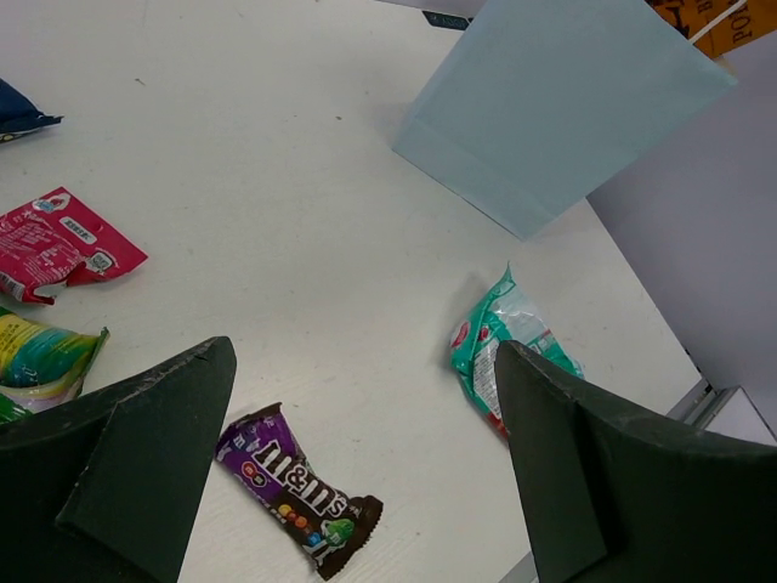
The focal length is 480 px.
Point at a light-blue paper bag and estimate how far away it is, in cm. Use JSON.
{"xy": [554, 91], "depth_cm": 44.8}
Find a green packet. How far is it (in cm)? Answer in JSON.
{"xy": [505, 315], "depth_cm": 47.0}
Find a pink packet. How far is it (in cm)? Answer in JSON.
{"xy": [57, 245], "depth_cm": 31.8}
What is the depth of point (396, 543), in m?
0.363
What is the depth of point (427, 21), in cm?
75.2
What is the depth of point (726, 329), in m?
0.700
